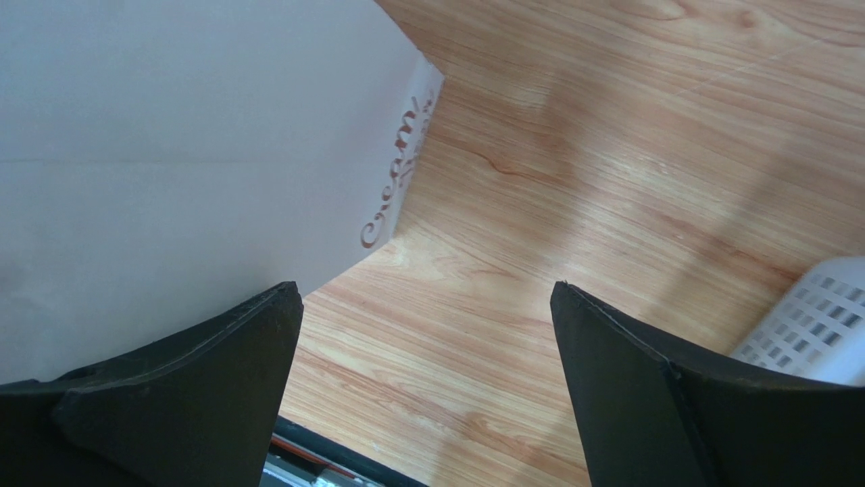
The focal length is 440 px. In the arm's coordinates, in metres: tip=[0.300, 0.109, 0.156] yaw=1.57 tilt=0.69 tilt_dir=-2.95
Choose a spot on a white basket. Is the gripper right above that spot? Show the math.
White basket: at (812, 314)
Spot straight below the gripper: (462, 223)
Gap right in the image ≈ 0.176 m
Gap up in the image ≈ -0.033 m
Image right, in the arm's axes = (cos(yaw), sin(yaw)) = (cos(1.57), sin(1.57)) = (0.001, 1.000)
Image up, in the arm's axes = (-sin(yaw), cos(yaw)) = (-1.000, 0.001)
Move = gap right · image right + gap up · image up = 0.176 · (0.001, 1.000) + (-0.033) · (-1.000, 0.001) = (0.033, 0.176) m
New position = tip + move = (0.300, 0.109) + (0.033, 0.176) = (0.333, 0.285) m
Distance to move = √(0.033² + 0.176²) = 0.179 m
Lined up (within 0.02 m)? 0.179 ≥ 0.02, so no
